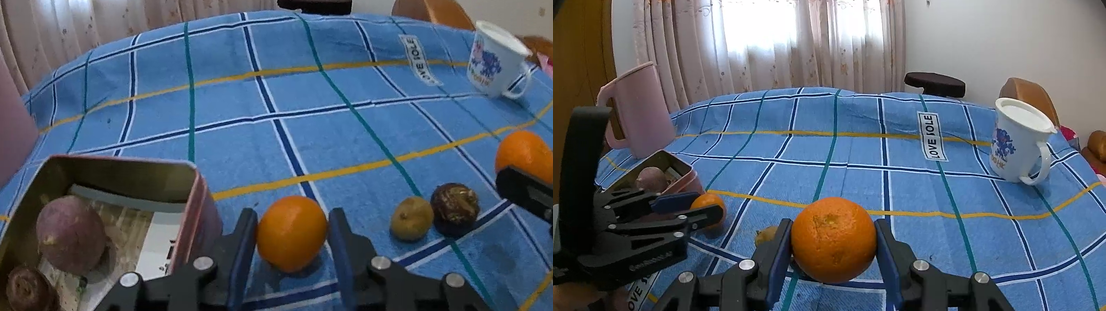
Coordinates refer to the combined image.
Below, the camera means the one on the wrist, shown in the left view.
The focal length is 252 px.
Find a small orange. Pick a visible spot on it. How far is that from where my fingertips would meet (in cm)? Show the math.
Where the fingertips would meet: pixel (292, 217), depth ≈ 13.1 cm
Small orange: pixel (292, 235), depth ≈ 11.0 cm
Forward = object depth − fingertip depth = 11.0 − 13.1 = -2.1 cm
Right of the fingertips ≈ 0.0 cm
Down from the fingertips ≈ 0.3 cm
Distance = √(forward² + right² + down²) = √((-2.1)² + 0.0² + 0.3²) = 2.1 cm
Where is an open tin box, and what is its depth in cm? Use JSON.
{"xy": [135, 165], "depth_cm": 12.8}
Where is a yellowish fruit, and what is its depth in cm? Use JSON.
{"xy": [411, 223], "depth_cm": 13.3}
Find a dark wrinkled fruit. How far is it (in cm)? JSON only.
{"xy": [455, 204], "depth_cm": 13.8}
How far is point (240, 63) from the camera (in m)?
0.284
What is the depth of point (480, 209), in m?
0.154
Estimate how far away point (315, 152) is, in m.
0.199
